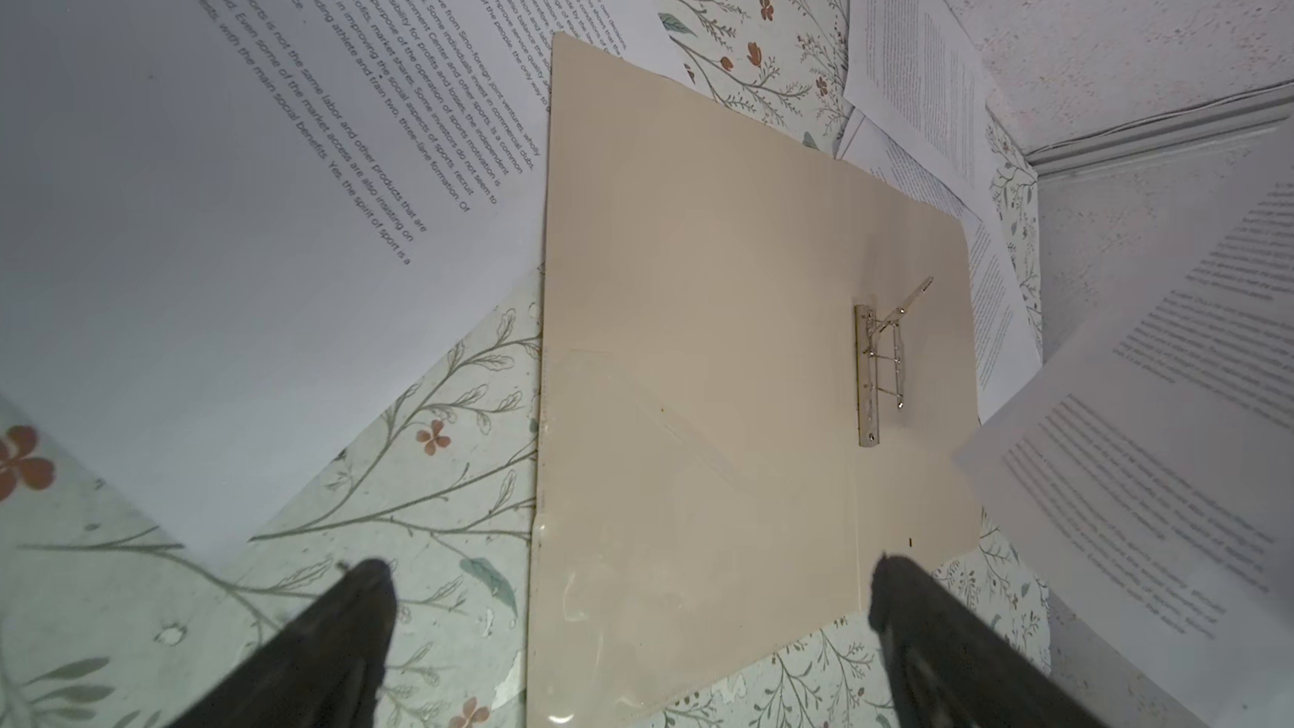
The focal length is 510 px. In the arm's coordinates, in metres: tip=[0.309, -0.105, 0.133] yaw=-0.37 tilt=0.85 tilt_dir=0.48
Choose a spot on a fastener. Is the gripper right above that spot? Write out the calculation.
Fastener: at (871, 380)
Spot straight below the gripper: (433, 477)
Offset right in the picture ≈ 0.324 m
Offset up in the picture ≈ 0.030 m
Picture right, in the arm's axes = (cos(yaw), sin(yaw)) = (cos(-0.37), sin(-0.37)) = (0.932, -0.362)
Picture up, in the arm's axes = (-sin(yaw), cos(yaw)) = (0.362, 0.932)
Move = offset right · picture right + offset up · picture up = 0.324 · (0.932, -0.362) + 0.030 · (0.362, 0.932) = (0.313, -0.089) m
Target = tip + move = (0.309, -0.105) + (0.313, -0.089) = (0.622, -0.194) m
Distance to move = √(0.313² + (-0.089)²) = 0.325 m
Lined up (within 0.02 m)? 0.325 ≥ 0.02, so no
